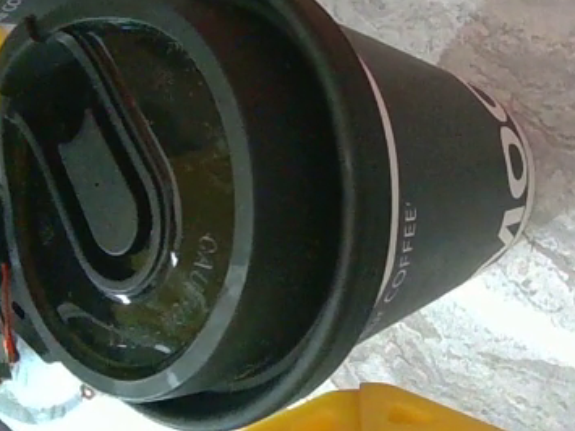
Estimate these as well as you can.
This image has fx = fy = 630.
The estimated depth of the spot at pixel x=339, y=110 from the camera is 9.5 centimeters.
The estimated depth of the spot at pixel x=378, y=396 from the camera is 8.7 centimeters.
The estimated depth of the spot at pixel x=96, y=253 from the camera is 11.9 centimeters.
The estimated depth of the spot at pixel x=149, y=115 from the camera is 10.5 centimeters.
